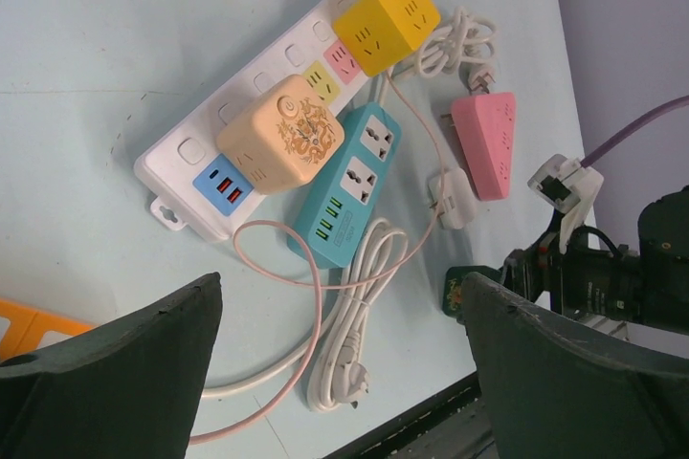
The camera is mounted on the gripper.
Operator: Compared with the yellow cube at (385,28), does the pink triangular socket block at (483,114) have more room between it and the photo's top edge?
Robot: yes
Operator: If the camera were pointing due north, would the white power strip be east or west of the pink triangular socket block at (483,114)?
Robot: west
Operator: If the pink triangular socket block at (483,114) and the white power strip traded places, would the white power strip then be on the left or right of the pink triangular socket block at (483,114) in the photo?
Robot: right
